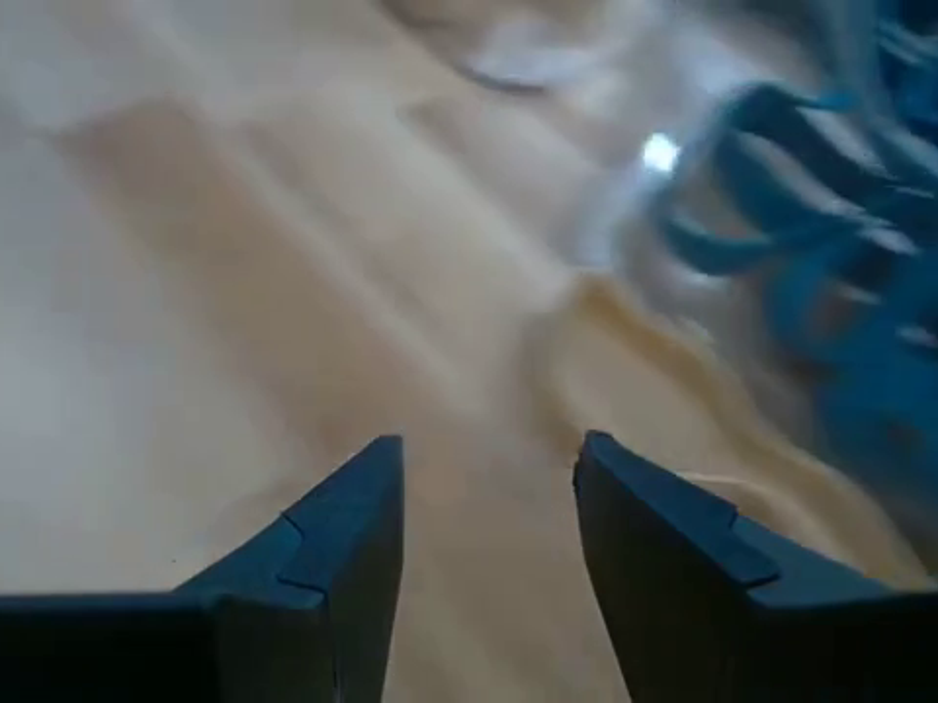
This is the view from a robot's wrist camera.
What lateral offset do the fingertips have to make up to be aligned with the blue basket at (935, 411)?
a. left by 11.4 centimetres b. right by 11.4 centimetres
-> b.
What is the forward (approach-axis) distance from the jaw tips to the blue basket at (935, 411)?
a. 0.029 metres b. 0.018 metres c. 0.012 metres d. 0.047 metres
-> d.
